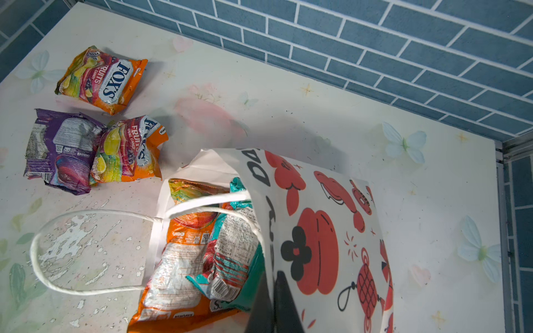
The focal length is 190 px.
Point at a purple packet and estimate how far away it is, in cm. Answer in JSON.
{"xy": [65, 135], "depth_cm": 32.6}
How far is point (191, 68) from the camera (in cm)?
45.6
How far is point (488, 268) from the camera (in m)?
0.358
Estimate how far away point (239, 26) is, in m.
0.442
